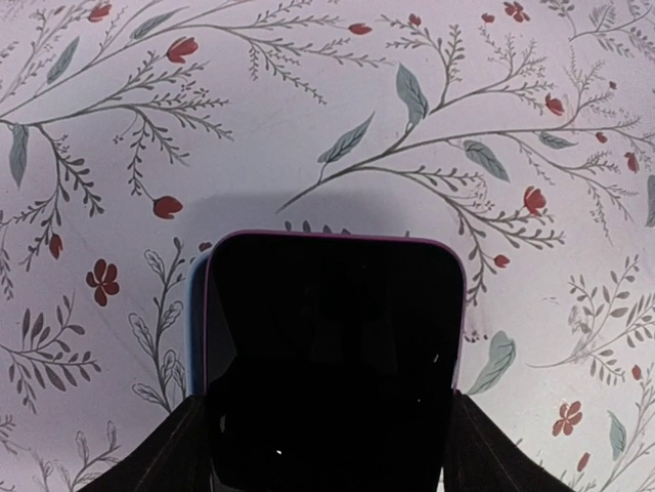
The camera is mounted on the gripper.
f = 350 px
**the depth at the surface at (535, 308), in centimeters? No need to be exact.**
approx. 12 centimeters

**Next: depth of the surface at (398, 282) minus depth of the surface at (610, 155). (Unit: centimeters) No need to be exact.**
approx. -3 centimeters

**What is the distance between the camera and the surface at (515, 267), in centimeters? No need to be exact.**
approx. 12 centimeters

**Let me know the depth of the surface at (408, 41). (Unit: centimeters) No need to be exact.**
approx. 13 centimeters

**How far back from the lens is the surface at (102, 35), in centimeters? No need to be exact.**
approx. 13 centimeters

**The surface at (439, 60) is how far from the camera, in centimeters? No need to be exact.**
approx. 13 centimeters

